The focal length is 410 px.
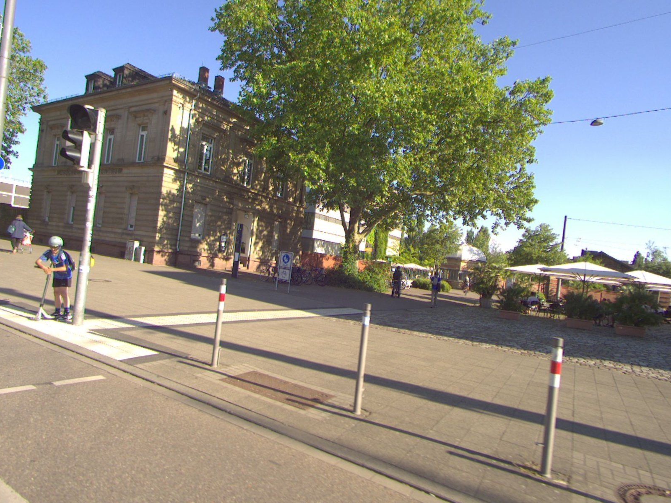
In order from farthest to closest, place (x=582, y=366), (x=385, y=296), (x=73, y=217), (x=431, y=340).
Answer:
(x=73, y=217) > (x=385, y=296) > (x=431, y=340) > (x=582, y=366)

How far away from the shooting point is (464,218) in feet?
100.0

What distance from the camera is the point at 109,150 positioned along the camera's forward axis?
87.8ft

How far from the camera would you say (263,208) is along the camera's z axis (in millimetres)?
29420

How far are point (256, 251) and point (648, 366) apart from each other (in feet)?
78.3

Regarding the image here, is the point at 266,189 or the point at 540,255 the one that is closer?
the point at 266,189

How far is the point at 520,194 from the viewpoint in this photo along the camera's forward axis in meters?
26.9

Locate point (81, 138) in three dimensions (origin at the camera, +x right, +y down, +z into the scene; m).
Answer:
(-3.97, -1.70, 6.48)

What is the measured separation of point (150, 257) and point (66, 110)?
56.7 feet

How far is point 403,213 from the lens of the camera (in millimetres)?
34958

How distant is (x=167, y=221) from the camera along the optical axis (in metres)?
22.9

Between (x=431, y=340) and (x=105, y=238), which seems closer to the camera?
(x=431, y=340)

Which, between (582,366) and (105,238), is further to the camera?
(105,238)

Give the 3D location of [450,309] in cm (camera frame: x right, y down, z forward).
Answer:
(592, 288, 2128)

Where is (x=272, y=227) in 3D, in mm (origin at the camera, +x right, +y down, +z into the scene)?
(-4628, -1653, 30341)

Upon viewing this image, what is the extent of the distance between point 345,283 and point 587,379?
65.4 feet

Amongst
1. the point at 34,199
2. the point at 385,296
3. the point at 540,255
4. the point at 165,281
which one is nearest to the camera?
the point at 165,281

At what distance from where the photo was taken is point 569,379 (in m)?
6.90

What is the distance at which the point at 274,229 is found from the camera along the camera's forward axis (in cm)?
3104

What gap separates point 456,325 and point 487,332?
111cm

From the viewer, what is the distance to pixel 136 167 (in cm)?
2385

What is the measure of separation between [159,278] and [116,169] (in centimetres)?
1207

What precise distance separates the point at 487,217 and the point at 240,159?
1681cm
